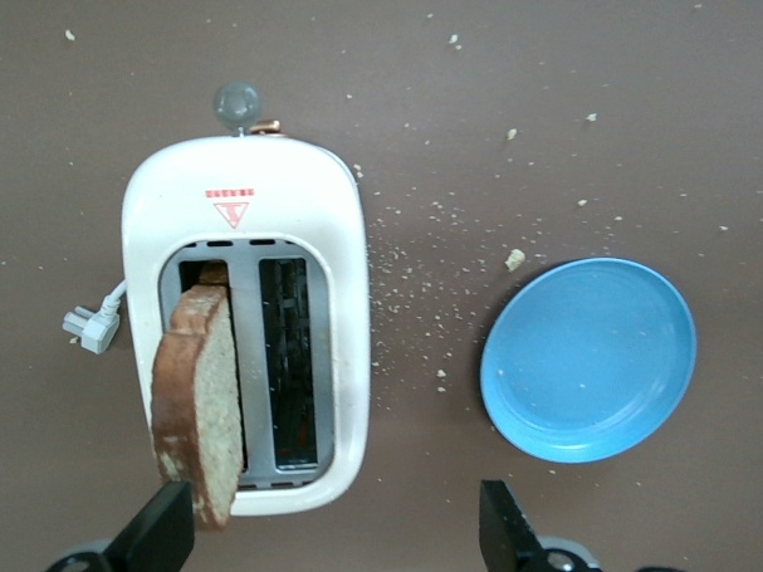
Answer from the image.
### Of the two sideways gaps around the white toaster, is the gap to the left border the smaller one?
yes

### If the white toaster slid a bit leftward in the camera's view, would the room between it and the gripper become larger or smaller?
larger

